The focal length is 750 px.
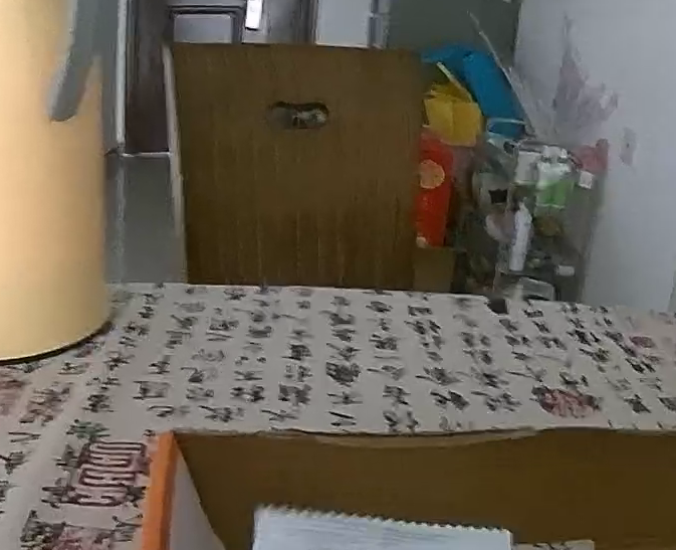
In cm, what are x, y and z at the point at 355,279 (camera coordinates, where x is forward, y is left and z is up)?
(118.6, -2.7, -0.6)

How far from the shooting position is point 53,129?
0.434 metres

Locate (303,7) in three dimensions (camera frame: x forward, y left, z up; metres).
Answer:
(4.456, 0.224, 1.667)

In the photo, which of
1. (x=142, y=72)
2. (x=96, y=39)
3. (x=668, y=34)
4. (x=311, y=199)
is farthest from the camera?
(x=142, y=72)

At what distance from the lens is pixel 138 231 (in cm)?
301.8

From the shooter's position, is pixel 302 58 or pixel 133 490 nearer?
pixel 133 490

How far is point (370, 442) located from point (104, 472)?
153mm

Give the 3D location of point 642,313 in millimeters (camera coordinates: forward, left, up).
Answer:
(619, -264, -26)

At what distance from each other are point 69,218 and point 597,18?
197.6cm

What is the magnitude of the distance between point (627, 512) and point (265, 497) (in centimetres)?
16.3

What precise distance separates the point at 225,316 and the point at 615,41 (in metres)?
1.747

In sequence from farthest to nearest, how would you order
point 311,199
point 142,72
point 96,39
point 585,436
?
1. point 142,72
2. point 311,199
3. point 96,39
4. point 585,436

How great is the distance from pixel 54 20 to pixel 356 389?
295mm

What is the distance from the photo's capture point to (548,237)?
2.033 m

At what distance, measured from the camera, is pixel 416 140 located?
1.161 m

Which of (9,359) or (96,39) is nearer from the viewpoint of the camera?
(96,39)

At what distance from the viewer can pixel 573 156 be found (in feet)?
6.578

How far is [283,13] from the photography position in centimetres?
447.3

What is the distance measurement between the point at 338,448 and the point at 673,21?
1.655 meters

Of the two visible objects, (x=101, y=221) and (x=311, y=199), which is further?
(x=311, y=199)

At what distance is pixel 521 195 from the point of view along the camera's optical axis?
197.5 cm

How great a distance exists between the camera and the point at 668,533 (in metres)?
0.319

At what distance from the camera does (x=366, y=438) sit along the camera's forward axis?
0.920 ft
